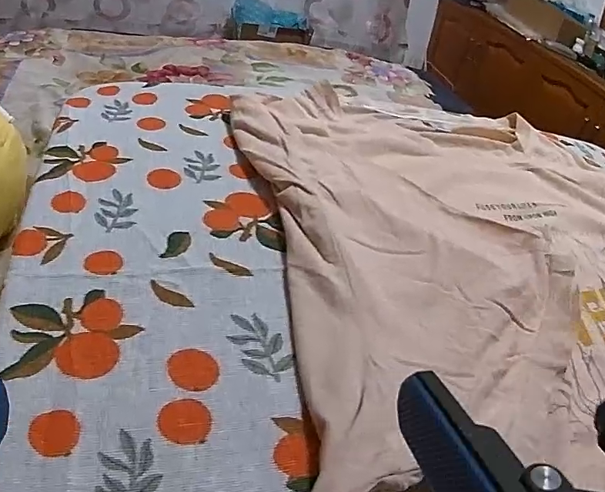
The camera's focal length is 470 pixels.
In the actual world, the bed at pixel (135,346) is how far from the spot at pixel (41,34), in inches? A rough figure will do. Approximately 51 inches.
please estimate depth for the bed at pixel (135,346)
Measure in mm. 188 millimeters, roughly.
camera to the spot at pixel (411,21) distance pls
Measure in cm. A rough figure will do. It's roughly 219 centimeters from the lens.
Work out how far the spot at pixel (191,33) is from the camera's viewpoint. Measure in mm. Roughly 1956 millimeters from the viewpoint.
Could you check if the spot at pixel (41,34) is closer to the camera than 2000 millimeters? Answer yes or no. Yes.
